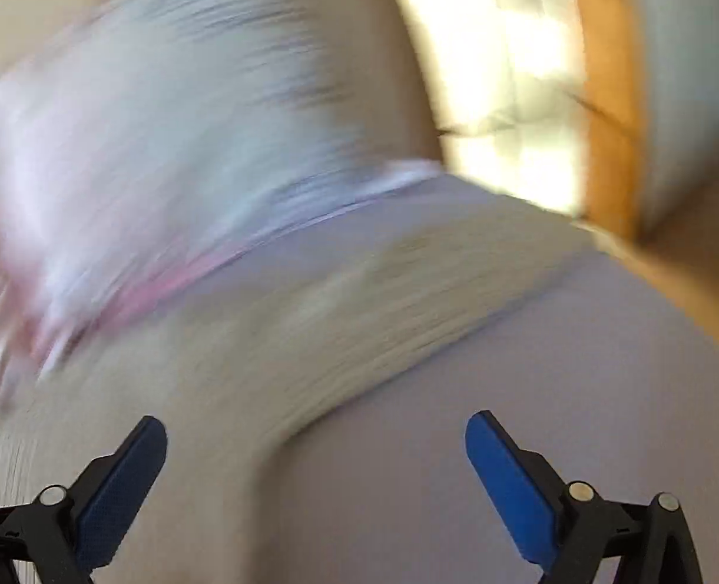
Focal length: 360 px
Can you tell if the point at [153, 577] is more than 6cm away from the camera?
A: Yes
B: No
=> A
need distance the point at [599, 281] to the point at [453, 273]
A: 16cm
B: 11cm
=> B
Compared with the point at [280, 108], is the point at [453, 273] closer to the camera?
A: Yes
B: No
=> A
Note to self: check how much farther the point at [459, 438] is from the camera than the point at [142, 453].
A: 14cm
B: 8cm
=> B
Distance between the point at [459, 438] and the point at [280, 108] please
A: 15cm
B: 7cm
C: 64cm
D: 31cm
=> D
